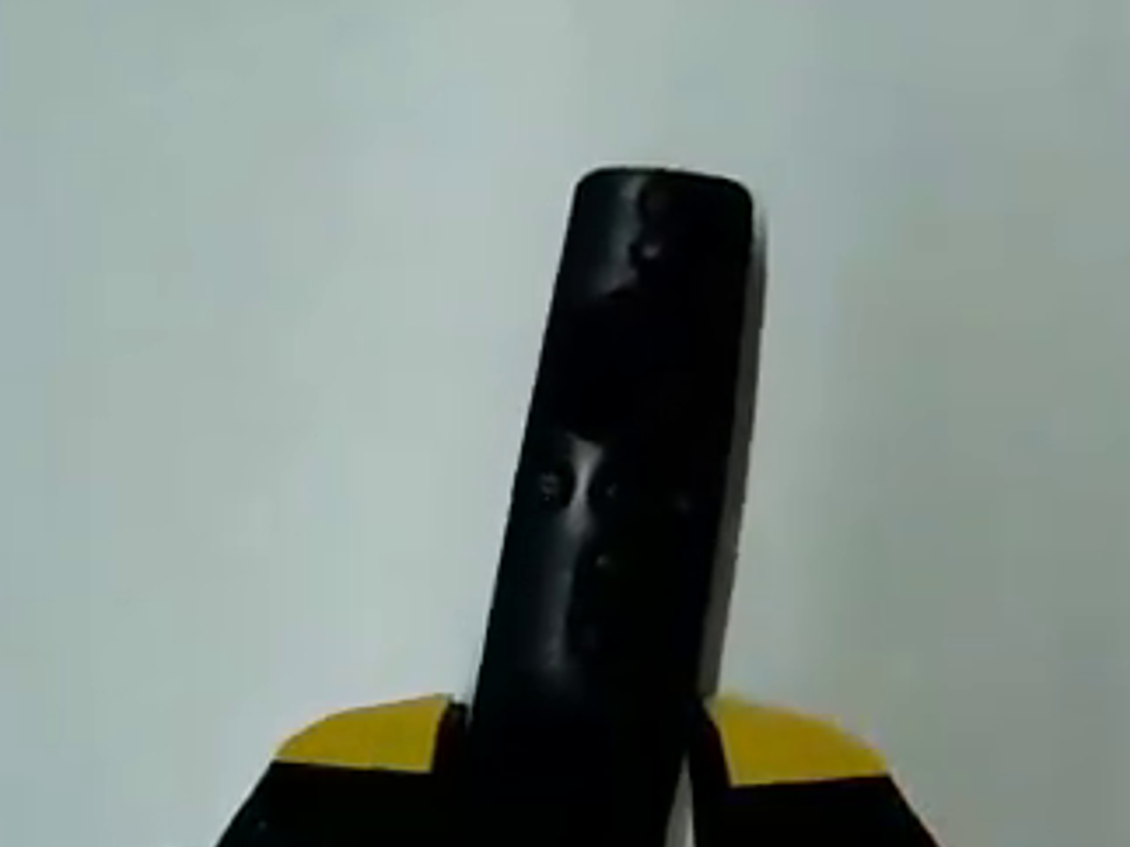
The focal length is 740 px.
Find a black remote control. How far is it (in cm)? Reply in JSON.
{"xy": [592, 659], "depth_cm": 10.8}
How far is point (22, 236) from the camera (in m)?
0.18
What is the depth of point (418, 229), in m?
0.17
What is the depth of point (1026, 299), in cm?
14.4
